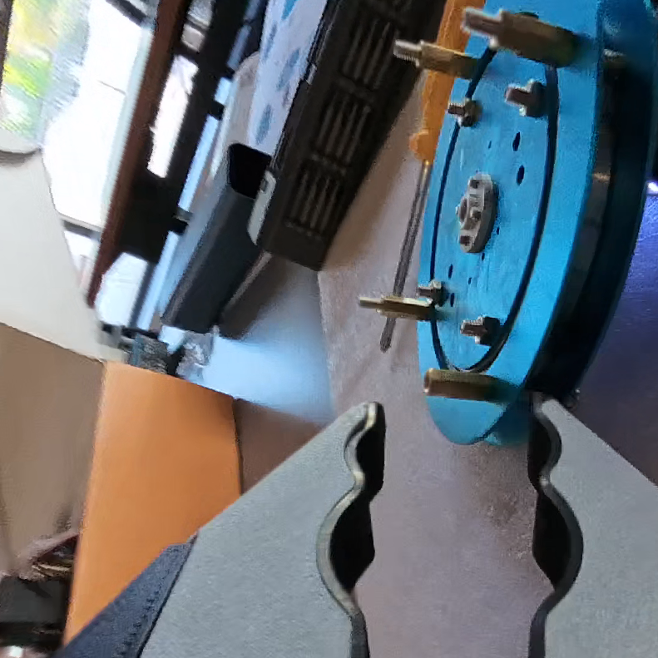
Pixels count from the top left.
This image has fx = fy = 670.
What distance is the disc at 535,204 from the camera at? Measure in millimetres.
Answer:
145
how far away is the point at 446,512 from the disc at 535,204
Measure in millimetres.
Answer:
104
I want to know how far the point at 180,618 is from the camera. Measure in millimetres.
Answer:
82
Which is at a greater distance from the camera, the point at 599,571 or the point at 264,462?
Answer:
point at 264,462
